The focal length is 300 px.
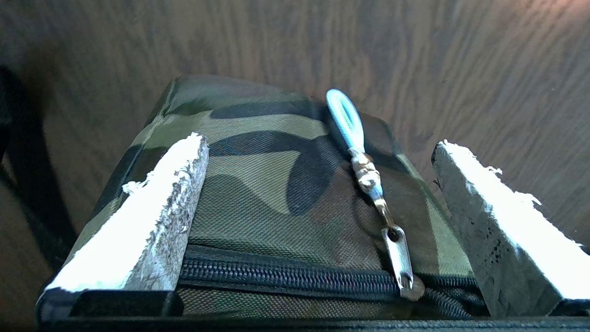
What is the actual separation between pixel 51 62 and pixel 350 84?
0.722 feet

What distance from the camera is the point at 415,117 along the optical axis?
10.70 inches

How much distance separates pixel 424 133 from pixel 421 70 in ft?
0.209

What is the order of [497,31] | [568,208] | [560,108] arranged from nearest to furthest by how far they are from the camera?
1. [497,31]
2. [560,108]
3. [568,208]

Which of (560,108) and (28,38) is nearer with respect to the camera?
(28,38)

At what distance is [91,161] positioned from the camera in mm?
254

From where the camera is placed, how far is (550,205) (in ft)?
1.244

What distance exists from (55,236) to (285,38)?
29.7cm

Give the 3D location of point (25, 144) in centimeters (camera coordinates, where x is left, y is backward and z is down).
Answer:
(22.0, -23.7, -1.9)

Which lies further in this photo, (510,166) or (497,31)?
(510,166)

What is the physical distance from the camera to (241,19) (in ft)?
0.681

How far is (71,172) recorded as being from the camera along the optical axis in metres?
0.258

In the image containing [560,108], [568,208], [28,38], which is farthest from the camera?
[568,208]

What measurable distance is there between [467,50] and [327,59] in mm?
117

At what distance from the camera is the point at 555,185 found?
359 millimetres

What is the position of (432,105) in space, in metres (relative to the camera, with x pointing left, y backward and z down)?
(-0.122, -0.266, -0.056)

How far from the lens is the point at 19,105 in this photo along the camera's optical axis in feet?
0.722

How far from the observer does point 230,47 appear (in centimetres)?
21.7

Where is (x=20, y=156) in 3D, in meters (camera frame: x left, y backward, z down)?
(0.228, -0.242, -0.009)

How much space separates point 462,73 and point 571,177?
0.234 m

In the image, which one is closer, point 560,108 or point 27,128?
point 27,128

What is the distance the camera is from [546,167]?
33.8 cm

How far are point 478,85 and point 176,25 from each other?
25.2 cm
